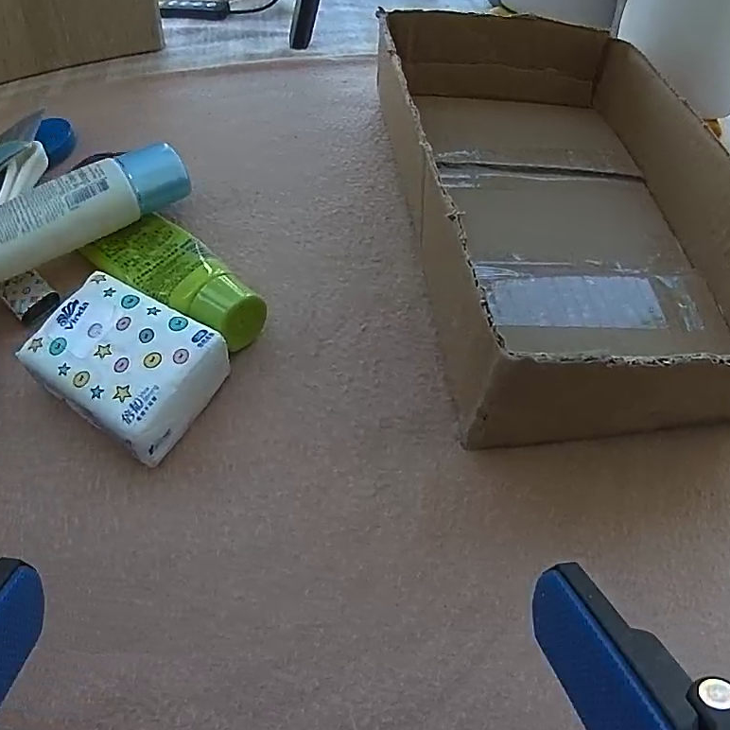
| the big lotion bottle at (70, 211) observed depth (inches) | 10 |
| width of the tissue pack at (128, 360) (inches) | 2 |
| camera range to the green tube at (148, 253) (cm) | 27 |
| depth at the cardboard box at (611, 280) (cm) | 25 |
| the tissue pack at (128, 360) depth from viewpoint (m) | 0.21 |
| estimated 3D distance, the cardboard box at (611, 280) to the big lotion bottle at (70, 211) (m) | 0.26 |
